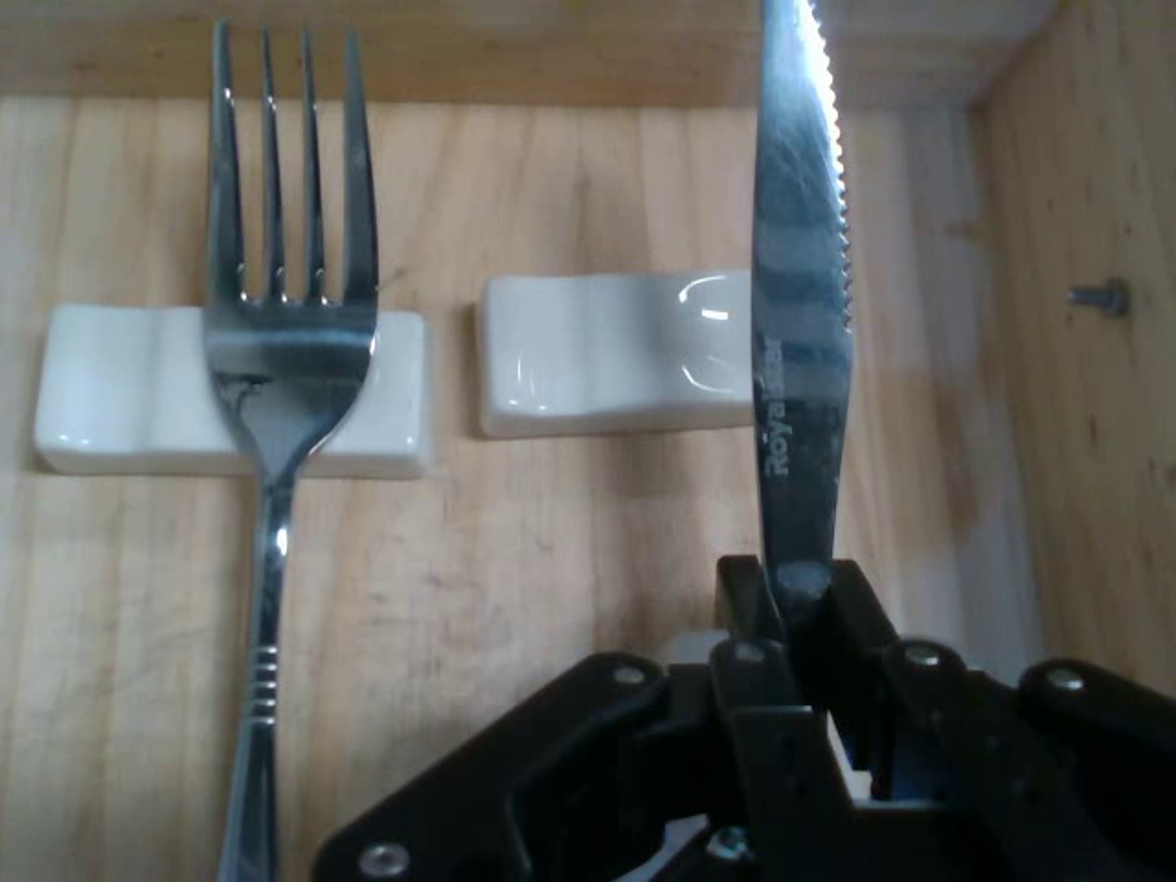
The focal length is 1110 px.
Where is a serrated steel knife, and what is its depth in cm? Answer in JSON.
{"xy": [803, 351], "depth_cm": 16.6}
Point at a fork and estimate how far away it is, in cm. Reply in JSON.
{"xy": [285, 368], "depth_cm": 22.3}
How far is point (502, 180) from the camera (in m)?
0.262
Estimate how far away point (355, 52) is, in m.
0.242
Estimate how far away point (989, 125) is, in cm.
27.4
